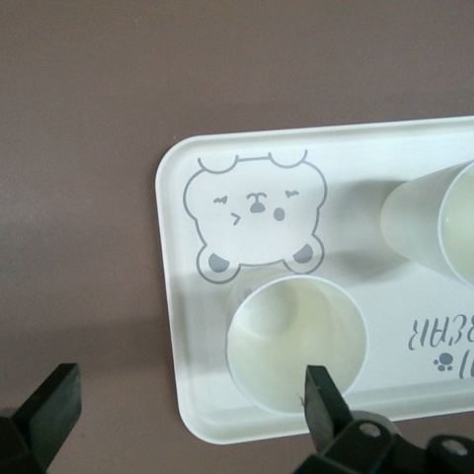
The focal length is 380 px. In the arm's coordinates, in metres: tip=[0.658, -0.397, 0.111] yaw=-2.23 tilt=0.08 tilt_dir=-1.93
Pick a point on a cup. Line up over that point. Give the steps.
Cup: pixel (457, 219)
Spot straight below the gripper: (190, 317)
Offset right in the picture ≈ 0.197 m
Offset up in the picture ≈ 0.066 m
Picture right, in the arm's axes = (cos(yaw), sin(yaw)) = (cos(-2.23), sin(-2.23)) = (-0.612, -0.790)
Picture up, in the arm's axes = (-sin(yaw), cos(yaw)) = (0.790, -0.612)
Move = offset right × picture right + offset up × picture up = 0.197 × (-0.612, -0.790) + 0.066 × (0.790, -0.612) = (-0.068, -0.196) m
Goal = tip + move = (0.658, -0.397) + (-0.068, -0.196) = (0.590, -0.593) m
Distance to move = √((-0.068)² + (-0.196)²) = 0.207 m
Lined up to begin with (within 0.02 m)? 0.207 ≥ 0.02, so no
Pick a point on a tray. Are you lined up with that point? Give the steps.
Tray: pixel (448, 343)
Spot straight below the gripper: (190, 317)
Offset right in the picture ≈ 0.201 m
Offset up in the picture ≈ -0.031 m
Picture right, in the arm's axes = (cos(yaw), sin(yaw)) = (cos(-2.23), sin(-2.23)) = (-0.612, -0.790)
Picture up, in the arm's axes = (-sin(yaw), cos(yaw)) = (0.790, -0.612)
Move = offset right × picture right + offset up × picture up = 0.201 × (-0.612, -0.790) + (-0.031) × (0.790, -0.612) = (-0.148, -0.140) m
Goal = tip + move = (0.658, -0.397) + (-0.148, -0.140) = (0.510, -0.537) m
Distance to move = √((-0.148)² + (-0.140)²) = 0.204 m
Lined up (within 0.02 m)? 0.204 ≥ 0.02, so no
